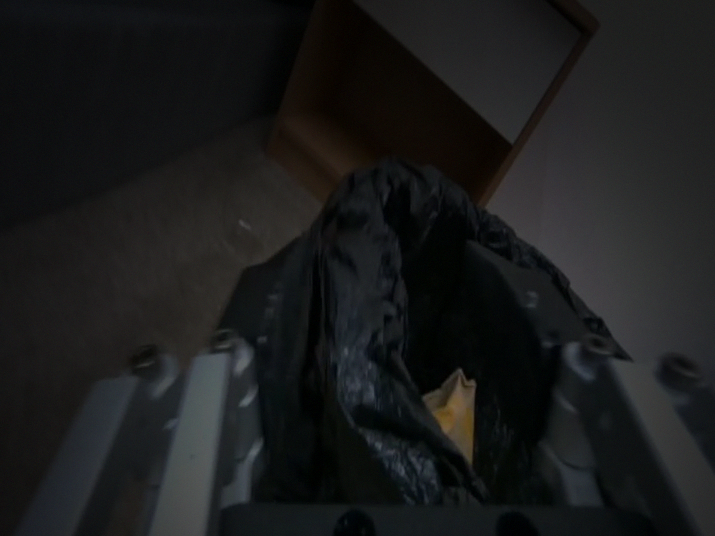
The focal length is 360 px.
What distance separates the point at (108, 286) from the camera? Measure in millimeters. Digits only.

398

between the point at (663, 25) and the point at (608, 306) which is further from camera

point at (608, 306)

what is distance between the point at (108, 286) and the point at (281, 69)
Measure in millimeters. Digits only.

524

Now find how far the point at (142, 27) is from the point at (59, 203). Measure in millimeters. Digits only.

178

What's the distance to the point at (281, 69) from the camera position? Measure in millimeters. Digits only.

784

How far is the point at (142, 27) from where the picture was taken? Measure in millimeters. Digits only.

393

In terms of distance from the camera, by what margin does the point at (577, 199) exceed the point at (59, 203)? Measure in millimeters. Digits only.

467

